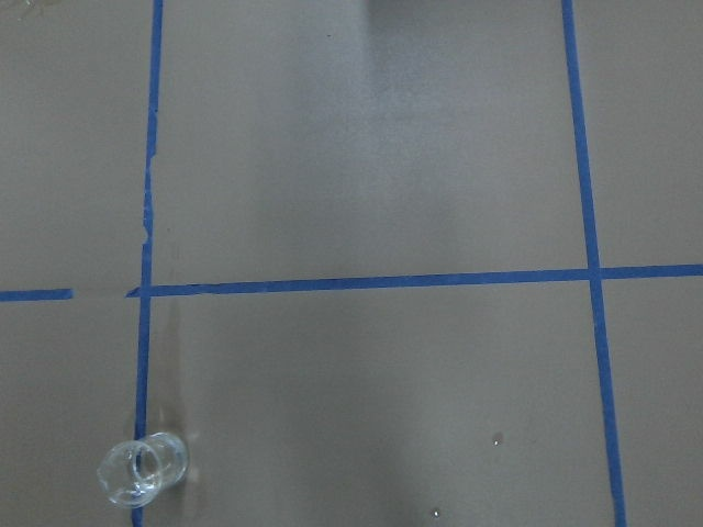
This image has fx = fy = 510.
From the surface at (443, 223) to the surface at (629, 183) it is 17 centimetres.
The camera is separated from the surface at (62, 307) by 47 centimetres.
From the surface at (160, 193) to the surface at (339, 350) it is 23 centimetres.
The surface at (482, 457) and the surface at (419, 480) sit about 6 centimetres from each other.
